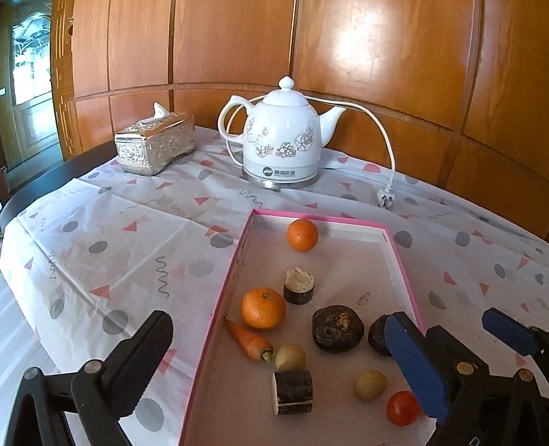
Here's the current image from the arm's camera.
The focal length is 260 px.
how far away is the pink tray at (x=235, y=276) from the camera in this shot 25.8 cm.
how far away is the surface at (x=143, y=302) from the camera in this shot 23.2 cm.
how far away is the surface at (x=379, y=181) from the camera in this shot 49.9 cm.
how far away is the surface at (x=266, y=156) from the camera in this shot 42.5 cm.
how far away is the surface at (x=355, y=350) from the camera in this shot 20.3 cm.
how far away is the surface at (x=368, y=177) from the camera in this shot 50.4 cm.
